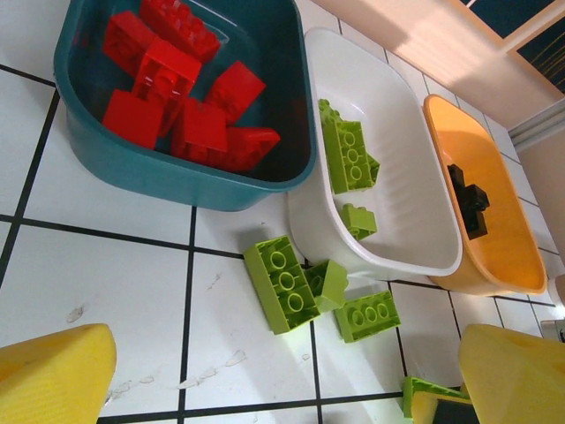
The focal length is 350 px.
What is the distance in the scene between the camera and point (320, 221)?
25.1cm

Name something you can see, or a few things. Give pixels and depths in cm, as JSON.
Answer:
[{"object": "dark teal tray", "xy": [132, 168], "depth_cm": 19.3}, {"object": "white tray", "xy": [415, 221], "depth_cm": 35.8}, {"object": "orange tray", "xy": [503, 256], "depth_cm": 43.6}]

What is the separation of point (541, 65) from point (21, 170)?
80.0 centimetres

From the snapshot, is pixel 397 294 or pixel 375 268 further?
pixel 397 294

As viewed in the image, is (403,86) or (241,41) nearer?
(241,41)

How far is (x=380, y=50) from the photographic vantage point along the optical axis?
0.56 metres

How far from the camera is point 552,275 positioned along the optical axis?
1.897 ft

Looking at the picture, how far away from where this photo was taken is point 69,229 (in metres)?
0.20

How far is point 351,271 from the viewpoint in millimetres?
282

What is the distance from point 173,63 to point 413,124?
0.28 metres

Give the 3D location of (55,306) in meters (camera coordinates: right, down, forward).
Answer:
(-0.120, 0.049, 0.184)

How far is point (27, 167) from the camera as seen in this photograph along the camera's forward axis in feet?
0.67

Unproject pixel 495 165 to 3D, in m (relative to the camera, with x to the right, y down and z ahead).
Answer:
(0.294, -0.066, 0.474)

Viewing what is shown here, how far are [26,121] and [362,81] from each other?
1.068 ft

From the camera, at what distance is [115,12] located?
0.916ft

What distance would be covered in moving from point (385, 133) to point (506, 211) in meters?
0.19

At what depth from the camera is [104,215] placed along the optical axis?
0.711ft

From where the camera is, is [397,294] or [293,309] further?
[397,294]
